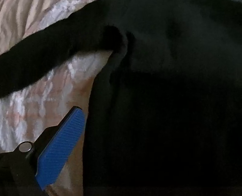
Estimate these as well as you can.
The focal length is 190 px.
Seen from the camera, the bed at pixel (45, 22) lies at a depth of 13.9in.
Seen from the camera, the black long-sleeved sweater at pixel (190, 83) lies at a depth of 8.5in.
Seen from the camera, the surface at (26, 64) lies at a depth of 11.1in.
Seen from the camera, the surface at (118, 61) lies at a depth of 9.7in.
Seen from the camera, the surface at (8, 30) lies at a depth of 15.2in.
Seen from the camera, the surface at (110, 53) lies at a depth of 10.9in.
